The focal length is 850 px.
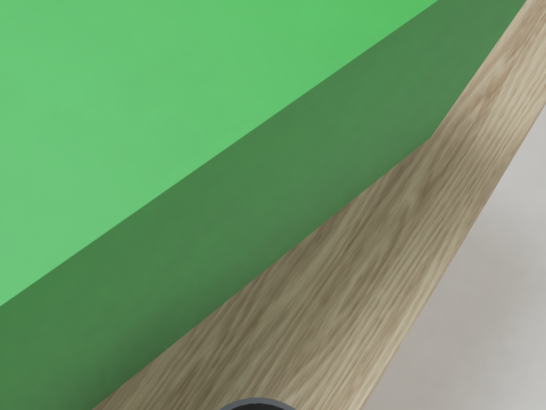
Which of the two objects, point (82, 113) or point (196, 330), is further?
point (196, 330)

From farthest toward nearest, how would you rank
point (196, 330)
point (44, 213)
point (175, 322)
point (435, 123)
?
1. point (435, 123)
2. point (196, 330)
3. point (175, 322)
4. point (44, 213)

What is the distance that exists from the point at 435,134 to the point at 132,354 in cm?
29.7

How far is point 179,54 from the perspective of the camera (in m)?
0.32

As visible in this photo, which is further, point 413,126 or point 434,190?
point 434,190

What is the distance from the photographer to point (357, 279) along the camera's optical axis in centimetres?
57.5

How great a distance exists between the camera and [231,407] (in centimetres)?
42.8

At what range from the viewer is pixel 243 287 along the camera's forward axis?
556 millimetres

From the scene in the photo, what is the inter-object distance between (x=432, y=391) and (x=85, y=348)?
0.96 metres

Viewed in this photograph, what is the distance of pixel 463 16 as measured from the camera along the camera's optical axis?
1.374ft

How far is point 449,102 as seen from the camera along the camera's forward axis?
22.85 inches

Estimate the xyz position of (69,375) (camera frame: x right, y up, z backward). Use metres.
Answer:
(-0.095, -0.080, -0.401)

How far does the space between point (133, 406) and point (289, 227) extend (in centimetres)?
14.1

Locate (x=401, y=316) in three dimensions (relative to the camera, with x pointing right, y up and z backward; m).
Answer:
(0.086, -0.074, -0.570)

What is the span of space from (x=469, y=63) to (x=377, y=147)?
78mm

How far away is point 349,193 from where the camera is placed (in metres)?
0.57

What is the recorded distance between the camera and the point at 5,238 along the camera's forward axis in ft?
0.91

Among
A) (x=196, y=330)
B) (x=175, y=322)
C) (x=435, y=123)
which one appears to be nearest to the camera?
(x=175, y=322)

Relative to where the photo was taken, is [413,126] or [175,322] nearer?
[175,322]

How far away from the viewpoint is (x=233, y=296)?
0.55 metres

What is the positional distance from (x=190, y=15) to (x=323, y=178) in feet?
0.54

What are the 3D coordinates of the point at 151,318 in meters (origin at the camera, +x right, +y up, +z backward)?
(-0.062, -0.057, -0.431)

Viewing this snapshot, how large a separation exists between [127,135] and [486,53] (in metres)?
0.31
